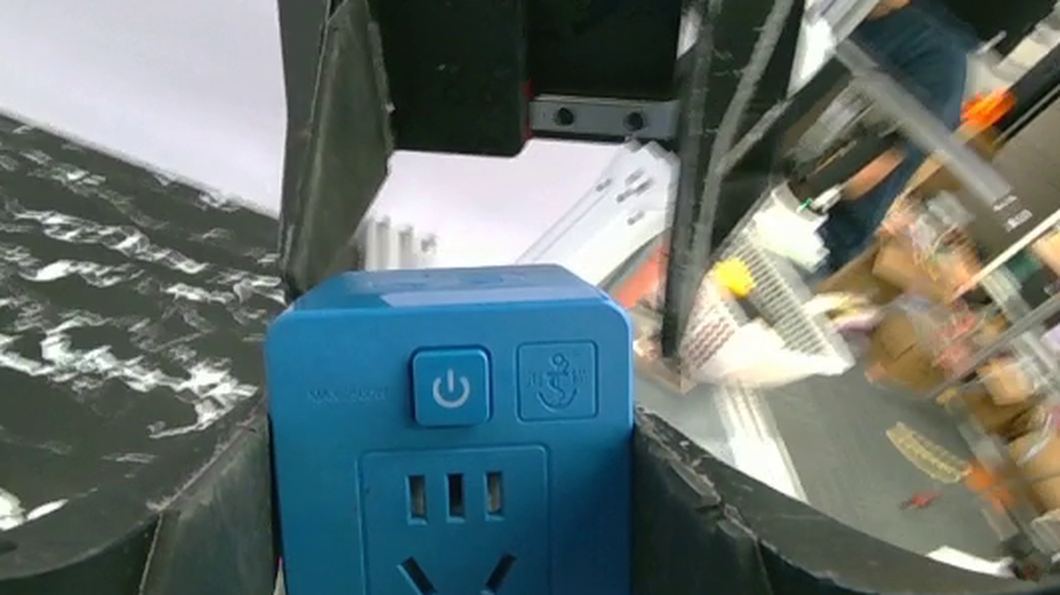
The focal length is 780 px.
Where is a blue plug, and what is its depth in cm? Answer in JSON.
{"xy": [454, 404], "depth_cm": 12.3}
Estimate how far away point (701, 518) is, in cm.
9.5
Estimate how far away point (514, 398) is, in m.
0.125
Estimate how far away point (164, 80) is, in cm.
77.0
